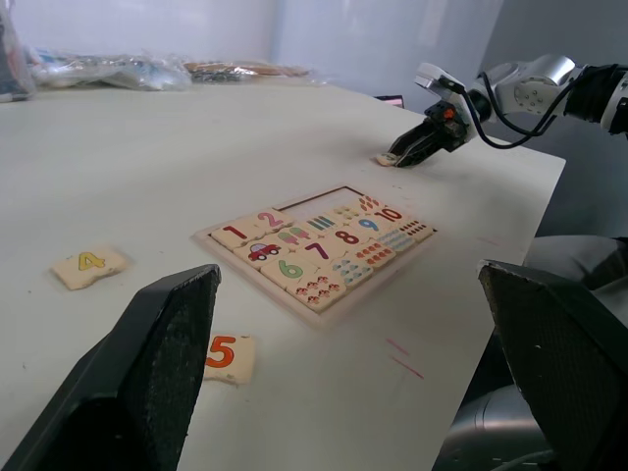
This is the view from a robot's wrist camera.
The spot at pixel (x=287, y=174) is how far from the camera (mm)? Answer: 425 millimeters.
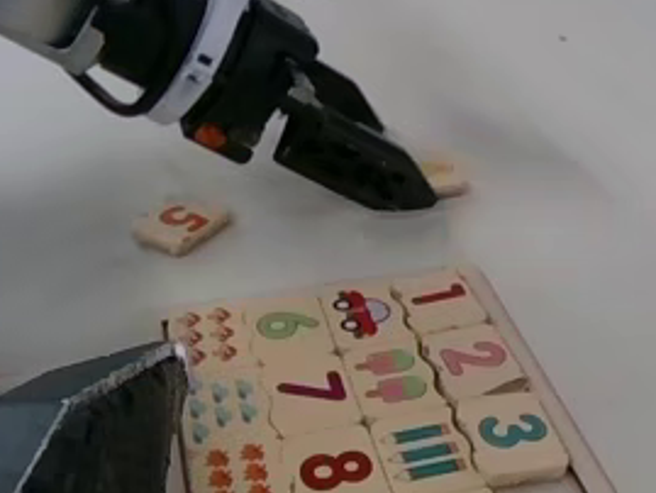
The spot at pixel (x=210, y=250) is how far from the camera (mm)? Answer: 391 millimeters.
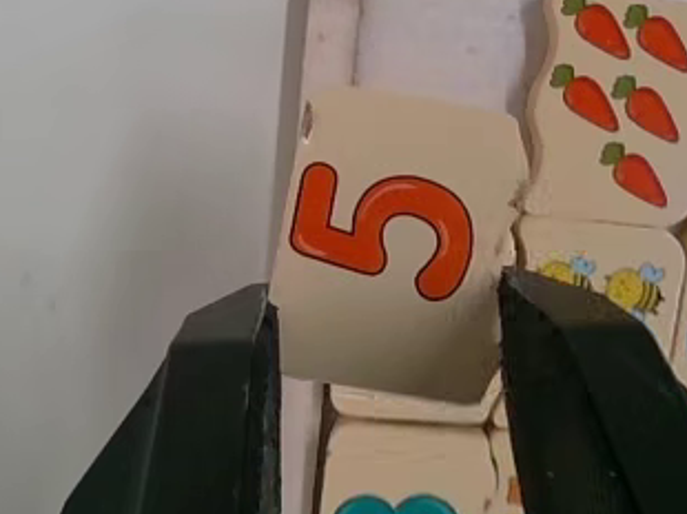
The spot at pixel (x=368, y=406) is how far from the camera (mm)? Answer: 143 millimeters.
